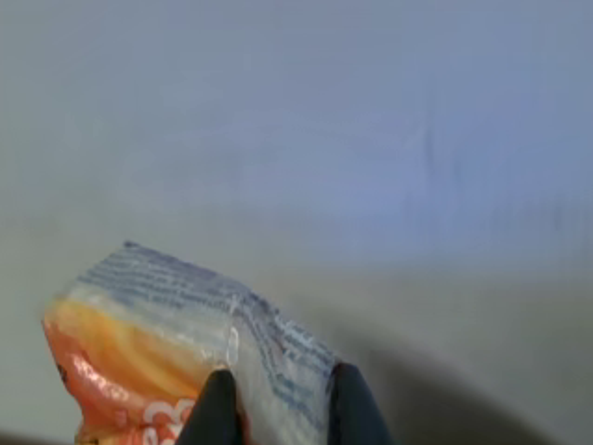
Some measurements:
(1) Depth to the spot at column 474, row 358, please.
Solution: 0.192m
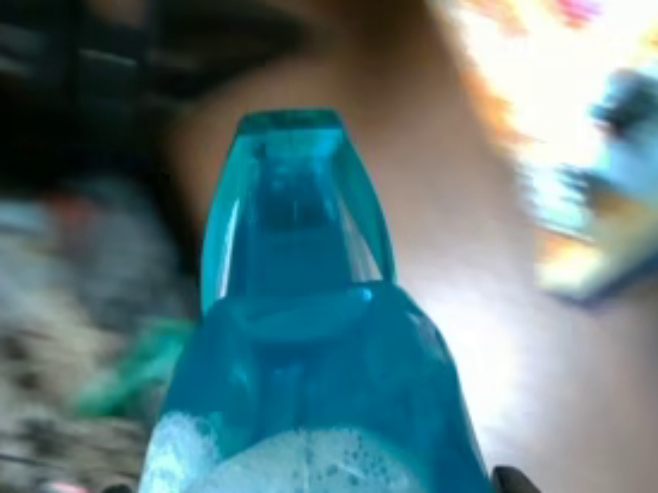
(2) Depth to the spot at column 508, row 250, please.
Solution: 0.314m
